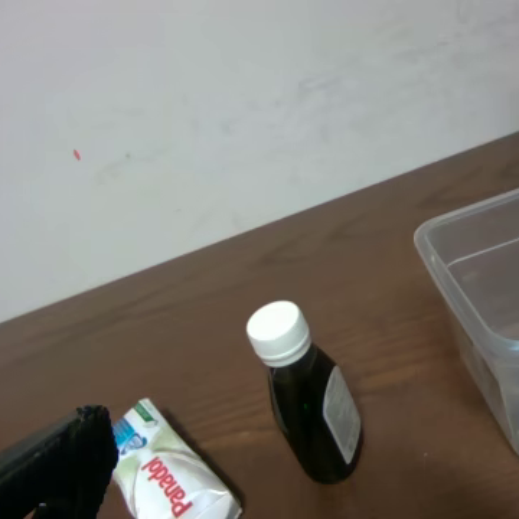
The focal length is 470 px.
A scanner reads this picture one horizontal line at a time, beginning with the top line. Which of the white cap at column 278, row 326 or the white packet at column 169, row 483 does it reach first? the white cap
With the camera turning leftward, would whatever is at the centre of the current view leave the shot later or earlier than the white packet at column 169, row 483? earlier
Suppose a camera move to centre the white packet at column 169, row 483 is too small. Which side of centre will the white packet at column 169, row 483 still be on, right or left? left
